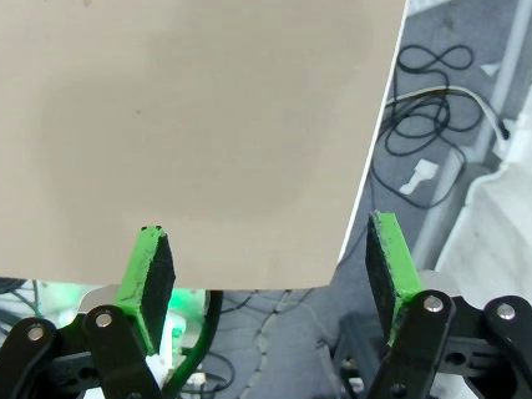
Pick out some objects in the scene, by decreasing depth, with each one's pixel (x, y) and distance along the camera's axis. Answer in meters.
1. black cable: [414, 125]; 1.490 m
2. white cable: [487, 110]; 1.469 m

